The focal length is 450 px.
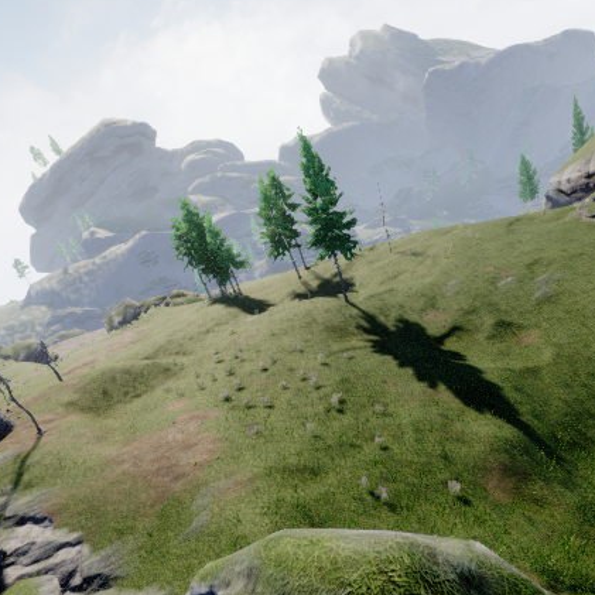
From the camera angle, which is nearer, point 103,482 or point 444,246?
point 103,482

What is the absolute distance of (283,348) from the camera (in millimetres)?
35514

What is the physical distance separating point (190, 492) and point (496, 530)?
41.5 ft

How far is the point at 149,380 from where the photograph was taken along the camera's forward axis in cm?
3595

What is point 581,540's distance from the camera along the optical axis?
16.9 m

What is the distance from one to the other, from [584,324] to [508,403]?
963 centimetres

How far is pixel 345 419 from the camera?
82.4ft

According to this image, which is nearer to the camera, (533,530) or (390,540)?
(390,540)

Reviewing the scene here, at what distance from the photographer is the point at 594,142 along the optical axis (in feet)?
165

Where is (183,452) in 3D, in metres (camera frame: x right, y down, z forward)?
(-5.67, 7.82, 22.33)

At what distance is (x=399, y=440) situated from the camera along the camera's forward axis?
2274 centimetres

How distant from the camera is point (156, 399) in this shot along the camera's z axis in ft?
106

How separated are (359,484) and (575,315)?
21.4m

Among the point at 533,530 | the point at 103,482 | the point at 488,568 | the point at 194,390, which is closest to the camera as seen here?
the point at 488,568

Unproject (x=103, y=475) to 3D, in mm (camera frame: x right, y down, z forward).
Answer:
(-9929, 9252, 23187)

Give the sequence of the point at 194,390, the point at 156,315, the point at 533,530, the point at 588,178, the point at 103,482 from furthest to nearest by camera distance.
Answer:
the point at 156,315 → the point at 588,178 → the point at 194,390 → the point at 103,482 → the point at 533,530

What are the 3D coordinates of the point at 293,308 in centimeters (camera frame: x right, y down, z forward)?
(-33, 127, 4388)

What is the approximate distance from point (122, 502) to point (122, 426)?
950 cm

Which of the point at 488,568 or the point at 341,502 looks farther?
the point at 341,502

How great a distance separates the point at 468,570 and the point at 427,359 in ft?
94.5

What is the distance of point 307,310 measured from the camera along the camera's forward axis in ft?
138

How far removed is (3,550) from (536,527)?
75.5 ft

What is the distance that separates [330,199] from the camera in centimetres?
4086
